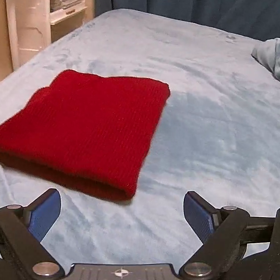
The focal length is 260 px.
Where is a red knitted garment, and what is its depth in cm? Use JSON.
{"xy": [84, 127], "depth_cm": 43.4}
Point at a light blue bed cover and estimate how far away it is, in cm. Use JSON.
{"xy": [210, 137], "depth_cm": 55.6}
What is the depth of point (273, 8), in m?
1.167
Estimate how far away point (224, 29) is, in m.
1.362
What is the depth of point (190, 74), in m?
0.805
